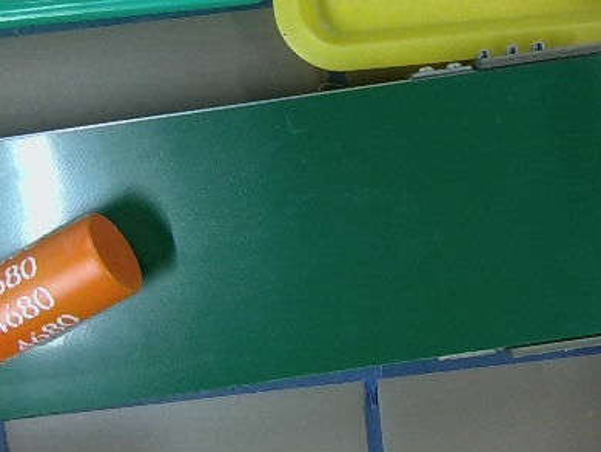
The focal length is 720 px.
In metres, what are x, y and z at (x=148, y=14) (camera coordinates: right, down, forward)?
(-0.090, -0.126, 0.439)

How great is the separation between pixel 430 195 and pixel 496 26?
4.48 inches

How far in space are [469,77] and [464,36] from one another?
4.8cm

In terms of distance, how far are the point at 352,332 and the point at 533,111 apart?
0.500ft

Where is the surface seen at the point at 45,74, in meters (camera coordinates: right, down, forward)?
(-0.153, -0.091, 0.449)

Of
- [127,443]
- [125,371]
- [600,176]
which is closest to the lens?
[600,176]

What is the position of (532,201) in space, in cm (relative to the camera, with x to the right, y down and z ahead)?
(12.3, -1.3, 37.4)

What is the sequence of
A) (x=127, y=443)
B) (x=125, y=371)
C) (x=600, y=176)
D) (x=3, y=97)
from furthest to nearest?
(x=127, y=443) → (x=3, y=97) → (x=125, y=371) → (x=600, y=176)

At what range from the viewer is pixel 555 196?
1.223ft

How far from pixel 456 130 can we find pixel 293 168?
0.088m

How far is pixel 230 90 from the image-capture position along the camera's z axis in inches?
17.48

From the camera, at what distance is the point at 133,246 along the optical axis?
0.393 meters

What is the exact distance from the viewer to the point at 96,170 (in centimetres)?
38.8

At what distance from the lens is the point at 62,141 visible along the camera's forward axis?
1.268 ft

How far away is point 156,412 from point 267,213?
0.587 feet

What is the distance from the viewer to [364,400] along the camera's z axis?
1.547 ft

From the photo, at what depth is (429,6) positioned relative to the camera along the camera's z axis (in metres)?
0.428

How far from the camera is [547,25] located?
404mm

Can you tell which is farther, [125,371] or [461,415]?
[461,415]

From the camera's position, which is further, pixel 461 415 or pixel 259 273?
pixel 461 415

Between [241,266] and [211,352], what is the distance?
0.051m

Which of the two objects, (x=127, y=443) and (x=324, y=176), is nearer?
(x=324, y=176)

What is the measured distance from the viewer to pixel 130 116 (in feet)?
1.478
